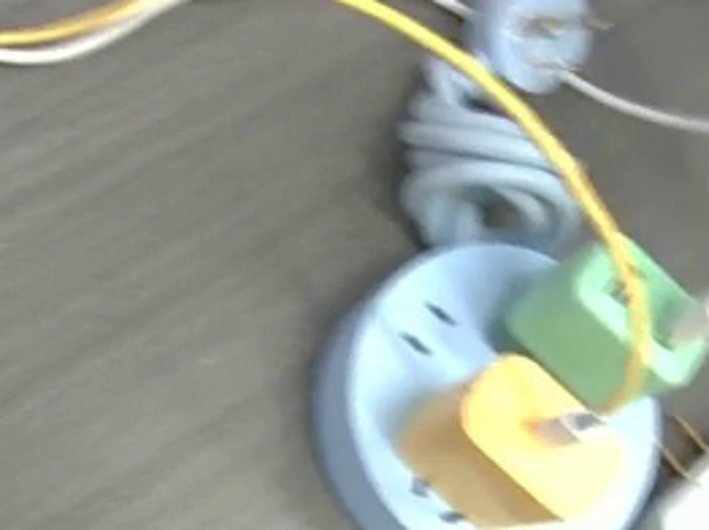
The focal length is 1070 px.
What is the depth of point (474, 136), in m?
0.310
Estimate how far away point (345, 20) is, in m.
0.355
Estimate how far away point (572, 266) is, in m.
0.279
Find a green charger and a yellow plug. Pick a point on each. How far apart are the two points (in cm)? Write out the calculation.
Green charger: pixel (566, 320), depth: about 28.1 cm
Yellow plug: pixel (488, 444), depth: about 25.9 cm
Gap in the image plane: about 4.2 cm
Depth gap = 28.1 - 25.9 = 2.2 cm
Distance = sqrt(gap in the image plane^2 + depth gap^2) = sqrt(4.2^2 + 2.2^2) = 4.7 cm
